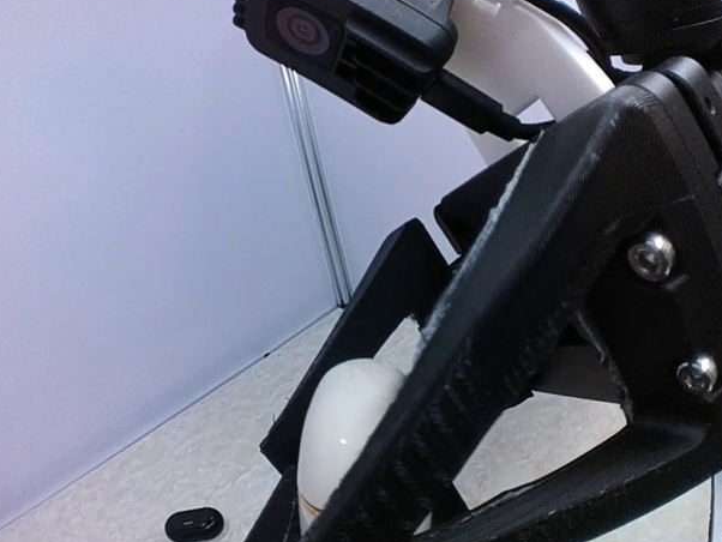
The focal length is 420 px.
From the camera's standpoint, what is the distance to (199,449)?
518 millimetres

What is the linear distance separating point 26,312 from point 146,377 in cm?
22.4

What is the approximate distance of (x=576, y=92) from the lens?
8.0cm

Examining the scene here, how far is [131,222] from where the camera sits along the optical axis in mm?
594

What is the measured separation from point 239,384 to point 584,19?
698mm

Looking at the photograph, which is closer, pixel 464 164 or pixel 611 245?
pixel 611 245

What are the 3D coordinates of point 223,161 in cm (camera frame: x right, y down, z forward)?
(-25.1, -20.1, 73.1)

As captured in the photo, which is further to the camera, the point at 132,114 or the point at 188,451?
the point at 132,114

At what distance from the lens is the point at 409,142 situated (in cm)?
75.9

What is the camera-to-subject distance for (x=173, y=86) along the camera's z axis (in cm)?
63.8

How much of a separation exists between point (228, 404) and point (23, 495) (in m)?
0.373

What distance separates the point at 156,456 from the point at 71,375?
0.175 metres

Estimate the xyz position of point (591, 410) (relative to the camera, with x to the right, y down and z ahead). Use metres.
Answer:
(0.265, 0.160, 0.420)

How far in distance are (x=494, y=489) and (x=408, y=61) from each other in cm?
39.5

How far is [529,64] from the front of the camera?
8.4 centimetres

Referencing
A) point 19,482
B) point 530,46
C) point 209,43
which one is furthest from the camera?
point 209,43

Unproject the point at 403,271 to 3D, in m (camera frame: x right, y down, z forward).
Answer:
(0.012, 0.000, 0.117)

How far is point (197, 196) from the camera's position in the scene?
0.690 metres

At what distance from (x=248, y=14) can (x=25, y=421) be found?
25.22 inches

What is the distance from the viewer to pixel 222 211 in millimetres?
735

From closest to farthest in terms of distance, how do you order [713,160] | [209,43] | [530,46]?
[713,160] < [530,46] < [209,43]

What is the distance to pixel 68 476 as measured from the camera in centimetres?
48.5
